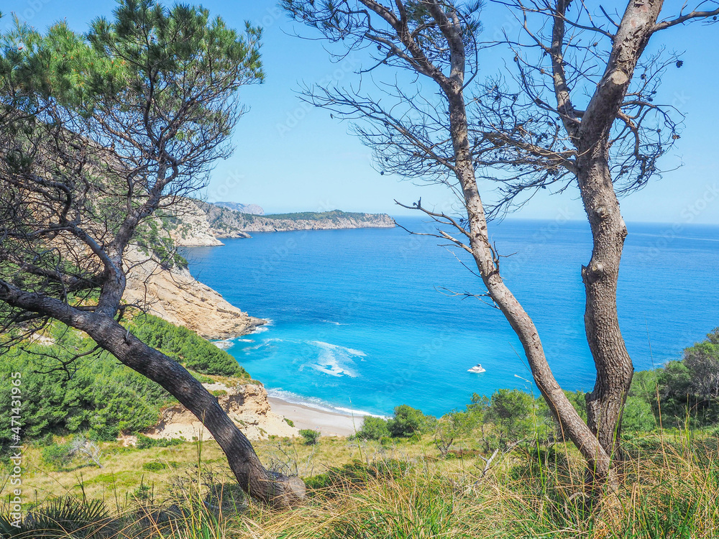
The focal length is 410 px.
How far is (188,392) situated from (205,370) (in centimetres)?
1952

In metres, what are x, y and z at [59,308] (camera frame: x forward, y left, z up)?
(3.76, 2.74, -0.36)

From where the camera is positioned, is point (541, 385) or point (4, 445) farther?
point (4, 445)

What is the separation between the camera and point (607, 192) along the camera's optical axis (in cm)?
344

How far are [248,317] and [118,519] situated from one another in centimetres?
3973

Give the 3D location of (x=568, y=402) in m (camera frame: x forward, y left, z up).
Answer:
(3.57, -1.81, -1.15)

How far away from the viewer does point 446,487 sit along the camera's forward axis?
243 centimetres

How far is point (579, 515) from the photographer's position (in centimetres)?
220

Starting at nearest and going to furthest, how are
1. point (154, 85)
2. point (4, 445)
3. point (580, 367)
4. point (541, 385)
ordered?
1. point (541, 385)
2. point (154, 85)
3. point (4, 445)
4. point (580, 367)

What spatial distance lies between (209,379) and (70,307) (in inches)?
654

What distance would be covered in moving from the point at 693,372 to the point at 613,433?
17.3 m

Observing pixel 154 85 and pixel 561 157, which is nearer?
pixel 561 157

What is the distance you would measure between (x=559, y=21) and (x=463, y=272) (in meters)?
67.6

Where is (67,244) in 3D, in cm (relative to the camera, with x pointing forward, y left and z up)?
(434, 307, 26)

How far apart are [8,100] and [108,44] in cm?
118

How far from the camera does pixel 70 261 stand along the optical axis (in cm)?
563

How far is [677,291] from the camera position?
52125mm

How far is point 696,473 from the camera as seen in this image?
6.66 feet

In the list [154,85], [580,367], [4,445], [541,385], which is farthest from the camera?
[580,367]

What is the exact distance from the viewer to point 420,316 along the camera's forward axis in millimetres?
46219

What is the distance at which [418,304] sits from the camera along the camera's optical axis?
5034cm

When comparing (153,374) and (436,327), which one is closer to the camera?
(153,374)

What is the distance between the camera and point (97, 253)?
4.08 m
